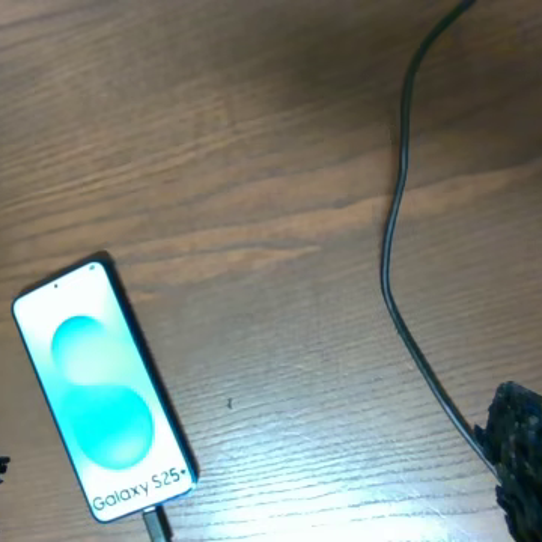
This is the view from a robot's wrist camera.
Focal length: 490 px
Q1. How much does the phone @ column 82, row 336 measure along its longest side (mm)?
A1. roughly 159 mm

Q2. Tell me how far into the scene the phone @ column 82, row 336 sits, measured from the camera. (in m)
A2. roughly 0.315 m

